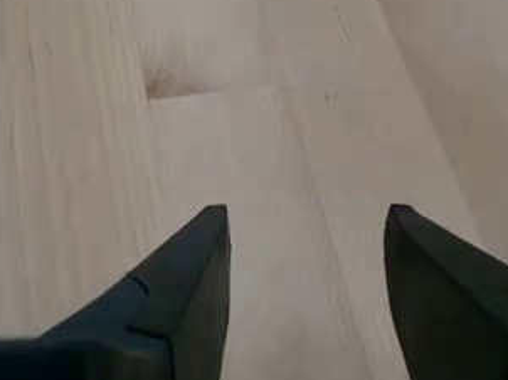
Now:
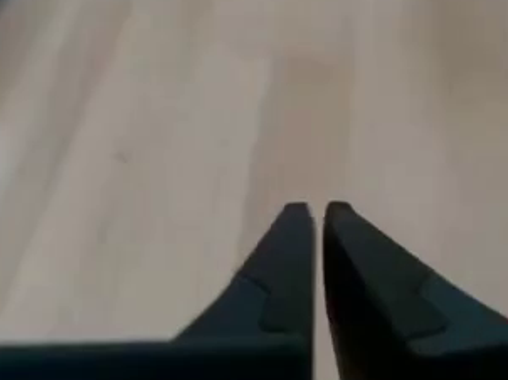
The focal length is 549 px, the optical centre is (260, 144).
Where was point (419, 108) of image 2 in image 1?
out of view
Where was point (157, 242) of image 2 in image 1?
out of view
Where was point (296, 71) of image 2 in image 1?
out of view
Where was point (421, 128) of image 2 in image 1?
out of view
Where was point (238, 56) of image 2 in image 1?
out of view
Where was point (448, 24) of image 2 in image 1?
out of view
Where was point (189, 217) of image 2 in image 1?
out of view
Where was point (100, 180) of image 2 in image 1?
out of view
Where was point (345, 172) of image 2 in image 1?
out of view
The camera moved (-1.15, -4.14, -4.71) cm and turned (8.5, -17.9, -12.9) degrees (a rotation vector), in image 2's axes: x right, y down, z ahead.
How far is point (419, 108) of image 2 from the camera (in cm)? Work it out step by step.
In image 1: out of view, so can't triangulate
Depth by eye ≈ 28.3 cm
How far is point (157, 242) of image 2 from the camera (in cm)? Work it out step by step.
In image 1: out of view, so can't triangulate
Depth by eye ≈ 24.0 cm
